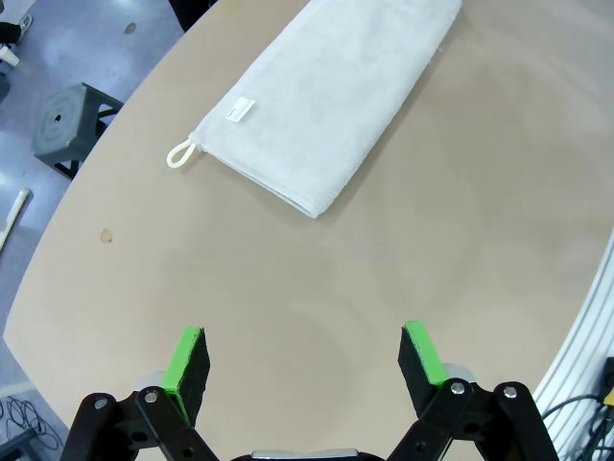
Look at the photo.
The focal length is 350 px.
How far away from the viewer does point 389,193 sit? Measure in millimetres. A rough figure will do. Answer in JSON.
Answer: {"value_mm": 339}
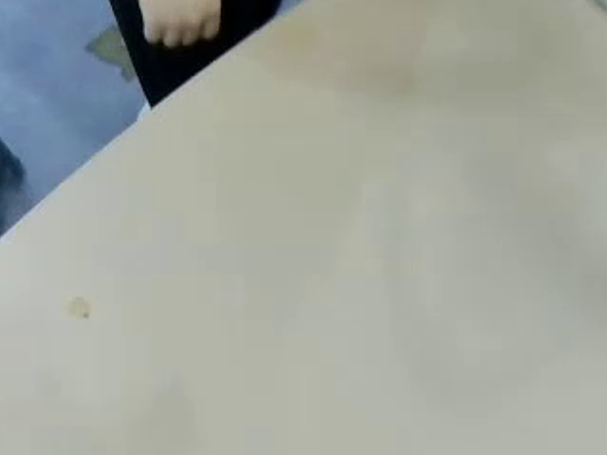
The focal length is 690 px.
How far away from the viewer does point 193,398 sit? Measure in millimetres. A rough figure will do. Answer in JSON.
Answer: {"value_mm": 508}
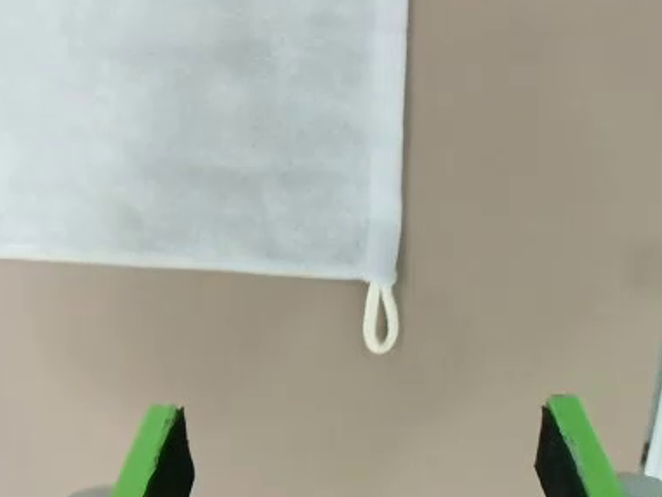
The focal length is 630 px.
How far away from the viewer does point 655,435 sit? Measure in millimetres. A rough figure will do. Answer in JSON.
Answer: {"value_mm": 449}
